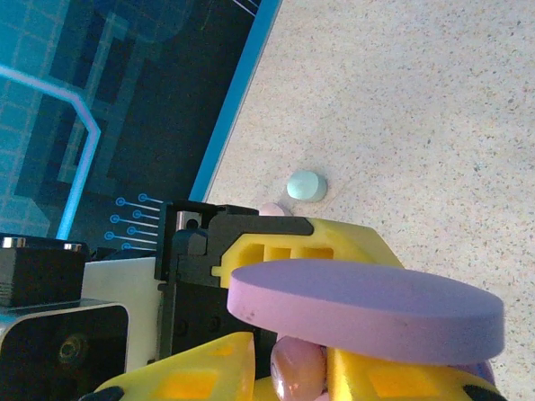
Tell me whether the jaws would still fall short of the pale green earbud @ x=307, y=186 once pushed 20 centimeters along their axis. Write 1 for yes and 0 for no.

1

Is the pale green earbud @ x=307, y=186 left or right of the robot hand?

Right, that's it.

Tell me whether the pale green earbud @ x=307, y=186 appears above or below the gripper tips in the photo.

In the photo, the pale green earbud @ x=307, y=186 is above the gripper tips.

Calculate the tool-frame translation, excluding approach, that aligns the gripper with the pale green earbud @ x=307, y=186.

Go 2.6 centimeters to the right and 10.2 centimeters down.

